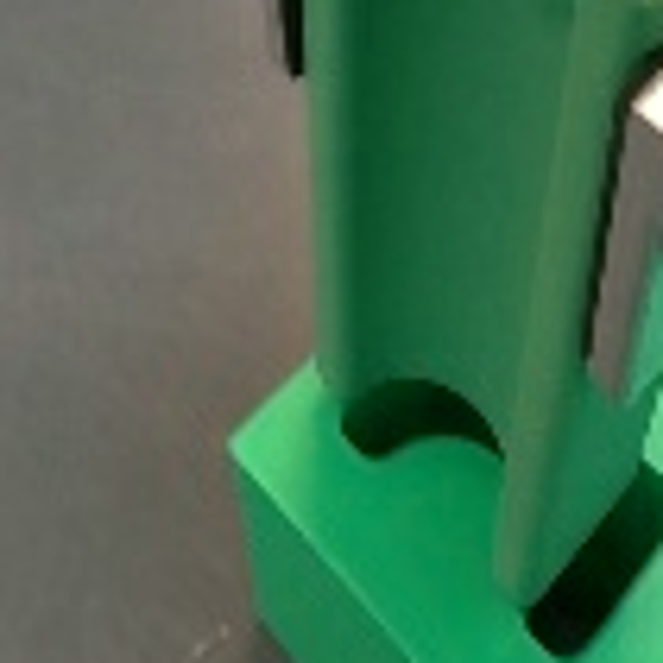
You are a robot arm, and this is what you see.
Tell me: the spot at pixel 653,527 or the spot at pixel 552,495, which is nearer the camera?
spot at pixel 552,495
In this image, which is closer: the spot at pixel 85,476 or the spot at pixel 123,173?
spot at pixel 85,476
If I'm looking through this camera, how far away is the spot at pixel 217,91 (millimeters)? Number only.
345
